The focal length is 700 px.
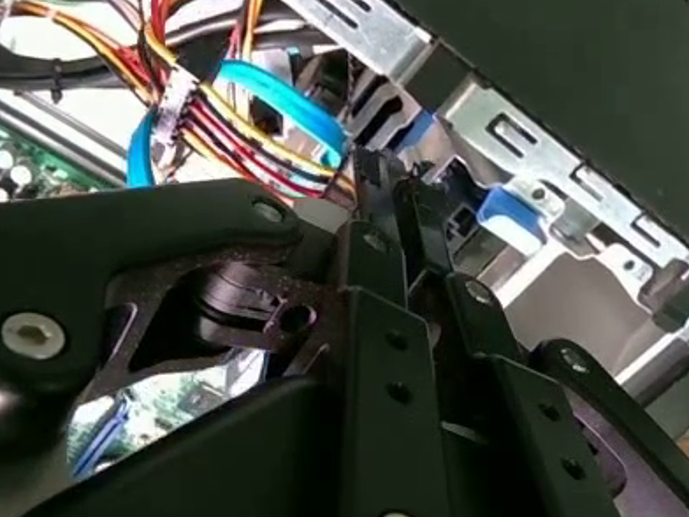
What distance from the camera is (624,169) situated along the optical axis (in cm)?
15.3

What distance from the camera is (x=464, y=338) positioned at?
0.115 metres

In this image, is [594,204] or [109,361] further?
[594,204]

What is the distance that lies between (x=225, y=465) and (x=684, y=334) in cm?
15.5

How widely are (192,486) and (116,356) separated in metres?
0.029

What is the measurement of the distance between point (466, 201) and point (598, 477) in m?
0.101

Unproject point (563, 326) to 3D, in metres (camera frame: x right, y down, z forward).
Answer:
(0.078, 0.024, 0.246)

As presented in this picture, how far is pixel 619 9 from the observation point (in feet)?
0.440

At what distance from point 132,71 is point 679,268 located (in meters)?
0.176

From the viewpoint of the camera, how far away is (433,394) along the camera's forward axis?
0.283 feet

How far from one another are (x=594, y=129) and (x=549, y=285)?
133mm

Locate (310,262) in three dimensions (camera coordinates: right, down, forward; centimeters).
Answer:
(-0.6, 0.1, 12.0)

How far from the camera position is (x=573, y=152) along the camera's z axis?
0.506ft

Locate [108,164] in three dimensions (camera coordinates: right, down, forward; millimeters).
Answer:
(-107, -43, 315)

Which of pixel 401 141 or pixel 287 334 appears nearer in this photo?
pixel 287 334

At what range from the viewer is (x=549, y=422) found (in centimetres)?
9.2

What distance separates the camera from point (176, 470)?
69 millimetres

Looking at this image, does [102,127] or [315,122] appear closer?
[315,122]

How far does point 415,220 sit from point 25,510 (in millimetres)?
97

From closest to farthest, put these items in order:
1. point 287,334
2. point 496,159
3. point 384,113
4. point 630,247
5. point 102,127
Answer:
1. point 287,334
2. point 496,159
3. point 630,247
4. point 384,113
5. point 102,127

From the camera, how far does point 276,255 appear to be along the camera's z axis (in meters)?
0.112

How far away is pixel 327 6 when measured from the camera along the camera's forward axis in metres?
0.134

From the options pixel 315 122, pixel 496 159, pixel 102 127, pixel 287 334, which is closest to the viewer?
pixel 287 334
